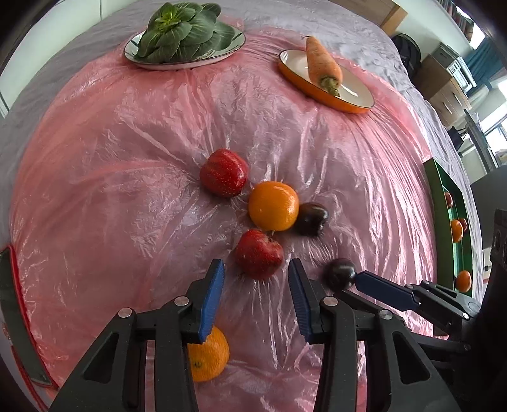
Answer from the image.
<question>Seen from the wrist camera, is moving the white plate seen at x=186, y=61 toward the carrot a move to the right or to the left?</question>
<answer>Right.</answer>
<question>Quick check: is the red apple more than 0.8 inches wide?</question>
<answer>Yes.</answer>
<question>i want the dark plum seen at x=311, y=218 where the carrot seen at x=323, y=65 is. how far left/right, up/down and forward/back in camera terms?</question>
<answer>Right: 2.0 inches / up: 8.2 inches / forward: 2.1 inches.</answer>
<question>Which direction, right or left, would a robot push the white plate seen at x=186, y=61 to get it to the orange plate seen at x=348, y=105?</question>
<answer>Right.</answer>
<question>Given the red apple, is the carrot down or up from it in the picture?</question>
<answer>Up.</answer>
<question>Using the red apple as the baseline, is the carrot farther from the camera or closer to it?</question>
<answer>Farther.</answer>
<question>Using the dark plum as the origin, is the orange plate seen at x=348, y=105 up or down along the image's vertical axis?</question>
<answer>Up.</answer>
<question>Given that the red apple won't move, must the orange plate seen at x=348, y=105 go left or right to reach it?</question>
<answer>Left.</answer>
